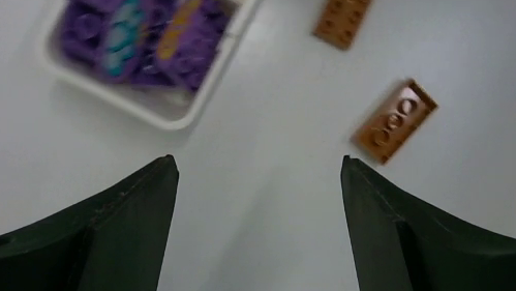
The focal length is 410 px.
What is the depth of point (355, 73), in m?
0.312
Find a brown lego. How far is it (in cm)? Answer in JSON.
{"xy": [406, 109], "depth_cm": 31.3}
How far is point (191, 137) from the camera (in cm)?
29.9
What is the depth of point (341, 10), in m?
0.302
